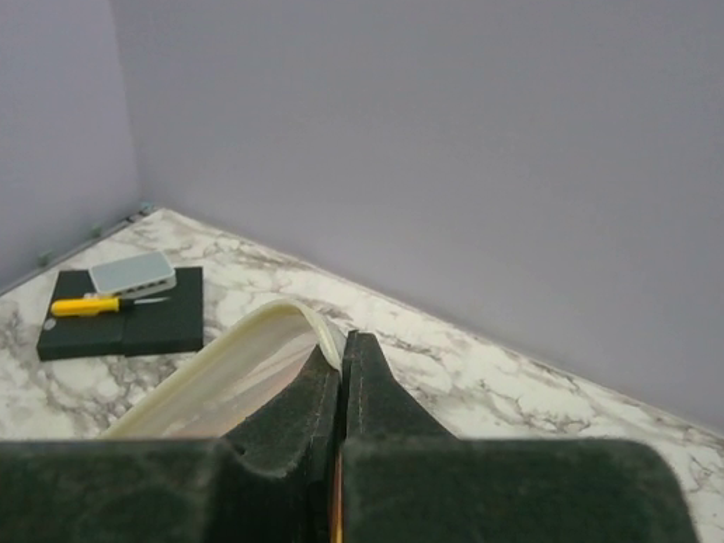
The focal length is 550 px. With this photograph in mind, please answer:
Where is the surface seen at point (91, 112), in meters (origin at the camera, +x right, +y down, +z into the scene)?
(-0.431, -0.253, 0.884)

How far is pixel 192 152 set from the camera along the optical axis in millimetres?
923

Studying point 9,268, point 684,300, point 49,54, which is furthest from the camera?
point 9,268

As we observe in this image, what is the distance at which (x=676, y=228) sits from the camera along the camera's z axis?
617mm

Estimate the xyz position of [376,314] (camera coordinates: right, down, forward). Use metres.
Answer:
(0.022, 0.066, 0.834)

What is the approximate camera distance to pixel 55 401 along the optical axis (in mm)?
650

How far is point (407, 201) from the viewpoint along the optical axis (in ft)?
2.533

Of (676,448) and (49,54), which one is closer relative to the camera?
(676,448)

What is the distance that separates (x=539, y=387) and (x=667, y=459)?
0.572ft

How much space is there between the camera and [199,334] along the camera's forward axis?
0.727 metres

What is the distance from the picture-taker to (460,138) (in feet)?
2.256

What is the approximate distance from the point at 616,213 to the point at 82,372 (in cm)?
68.0

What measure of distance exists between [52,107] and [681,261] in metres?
0.885

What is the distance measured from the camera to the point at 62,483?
3.2cm

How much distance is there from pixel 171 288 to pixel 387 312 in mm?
318

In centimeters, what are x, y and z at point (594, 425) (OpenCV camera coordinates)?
(30.2, 20.1, 70.2)

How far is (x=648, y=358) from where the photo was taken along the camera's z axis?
2.348 feet

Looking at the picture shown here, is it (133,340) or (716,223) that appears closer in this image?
(716,223)

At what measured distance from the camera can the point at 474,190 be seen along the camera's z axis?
2.343 ft

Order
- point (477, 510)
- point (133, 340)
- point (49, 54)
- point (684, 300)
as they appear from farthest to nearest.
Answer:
1. point (49, 54)
2. point (133, 340)
3. point (684, 300)
4. point (477, 510)

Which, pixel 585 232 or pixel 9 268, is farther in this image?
pixel 9 268

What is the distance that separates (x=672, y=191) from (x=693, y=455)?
34.0 cm

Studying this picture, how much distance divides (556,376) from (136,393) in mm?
556
